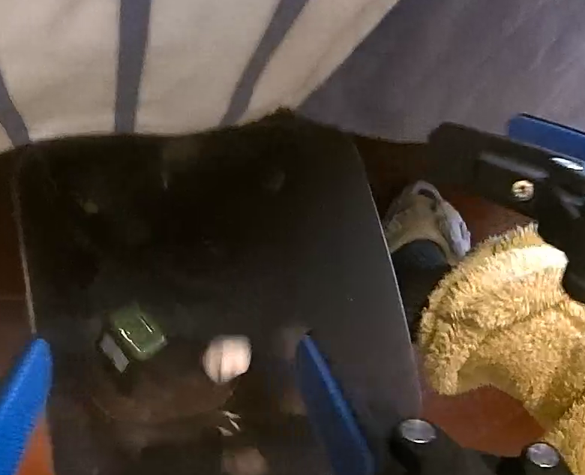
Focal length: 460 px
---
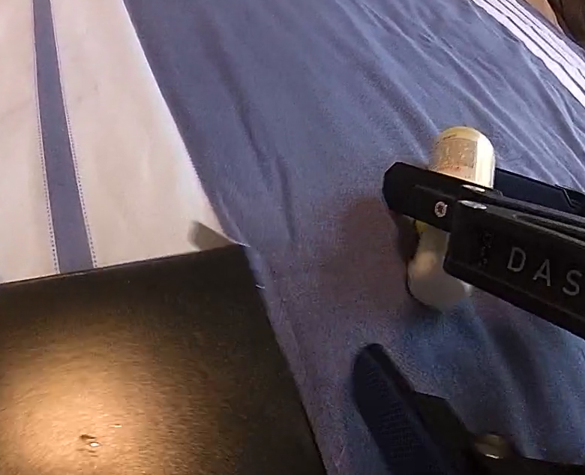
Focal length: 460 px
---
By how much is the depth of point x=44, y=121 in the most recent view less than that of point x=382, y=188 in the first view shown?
390 millimeters.

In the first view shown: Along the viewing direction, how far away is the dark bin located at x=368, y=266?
252 millimeters.

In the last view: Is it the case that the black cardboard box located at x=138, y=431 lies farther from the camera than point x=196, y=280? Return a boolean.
False

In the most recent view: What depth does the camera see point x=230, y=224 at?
149 millimeters.

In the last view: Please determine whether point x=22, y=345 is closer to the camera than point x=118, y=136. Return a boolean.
True

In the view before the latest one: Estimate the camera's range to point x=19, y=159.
187 millimeters.

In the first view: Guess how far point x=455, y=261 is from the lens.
474 millimeters.

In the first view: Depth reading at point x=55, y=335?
176 millimeters.

